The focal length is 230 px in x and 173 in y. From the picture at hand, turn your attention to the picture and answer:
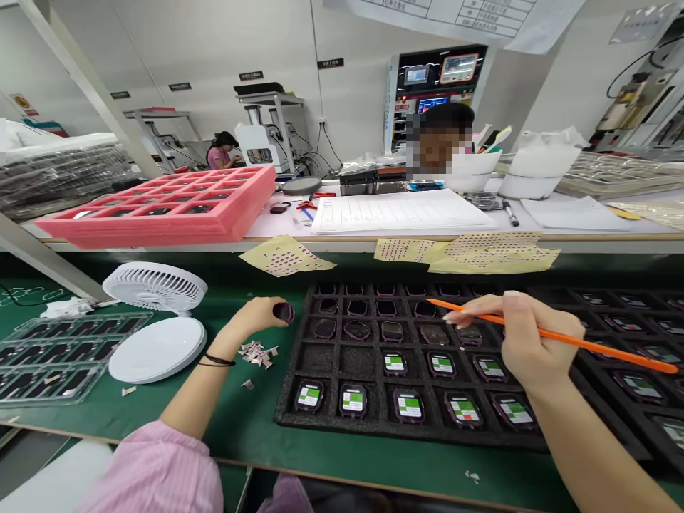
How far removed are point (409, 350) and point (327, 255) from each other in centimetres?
42.7

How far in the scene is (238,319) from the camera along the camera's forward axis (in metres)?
0.339

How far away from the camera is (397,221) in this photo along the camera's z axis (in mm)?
406

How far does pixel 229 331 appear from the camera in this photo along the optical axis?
0.321 meters

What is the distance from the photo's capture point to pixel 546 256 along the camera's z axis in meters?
0.386

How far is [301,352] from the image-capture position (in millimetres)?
407

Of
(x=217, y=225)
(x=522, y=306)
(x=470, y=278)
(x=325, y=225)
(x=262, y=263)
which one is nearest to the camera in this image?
(x=522, y=306)

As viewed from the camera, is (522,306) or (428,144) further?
(428,144)

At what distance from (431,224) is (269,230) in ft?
0.941

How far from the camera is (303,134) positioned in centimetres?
284.5

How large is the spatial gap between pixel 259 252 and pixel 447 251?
33.8 centimetres

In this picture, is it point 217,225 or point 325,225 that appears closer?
point 217,225

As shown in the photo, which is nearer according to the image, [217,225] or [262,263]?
[217,225]

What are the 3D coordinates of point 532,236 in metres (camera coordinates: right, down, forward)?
(0.283, -0.039, 0.361)

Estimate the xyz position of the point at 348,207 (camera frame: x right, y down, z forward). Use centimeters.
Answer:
(1.2, -13.7, 47.8)

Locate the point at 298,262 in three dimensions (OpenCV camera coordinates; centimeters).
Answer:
(-8.7, 1.7, 44.4)

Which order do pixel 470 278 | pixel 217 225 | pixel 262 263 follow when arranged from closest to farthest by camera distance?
pixel 217 225, pixel 262 263, pixel 470 278

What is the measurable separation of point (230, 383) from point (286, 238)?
13.88 inches

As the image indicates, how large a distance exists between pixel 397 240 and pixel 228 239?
0.281 m

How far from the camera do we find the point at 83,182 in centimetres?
59.0

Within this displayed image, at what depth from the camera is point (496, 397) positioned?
33.2cm

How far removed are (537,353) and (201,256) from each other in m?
1.312

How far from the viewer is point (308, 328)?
0.453 metres
